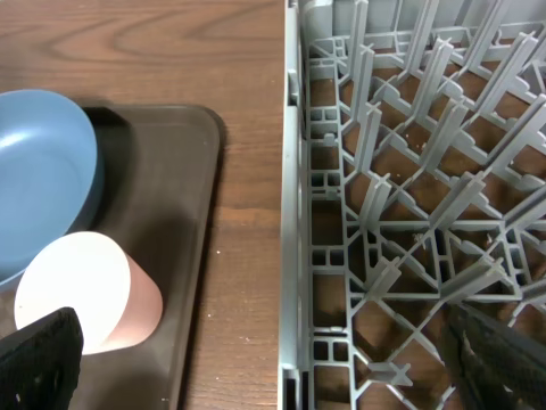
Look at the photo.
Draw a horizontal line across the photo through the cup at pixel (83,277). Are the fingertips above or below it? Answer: The fingertips appear below the cup at pixel (83,277) in the photo.
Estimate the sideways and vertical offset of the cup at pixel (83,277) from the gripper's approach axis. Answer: Move 108mm to the left and 66mm down.
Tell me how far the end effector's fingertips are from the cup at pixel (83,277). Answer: Around 171mm, I'd say.
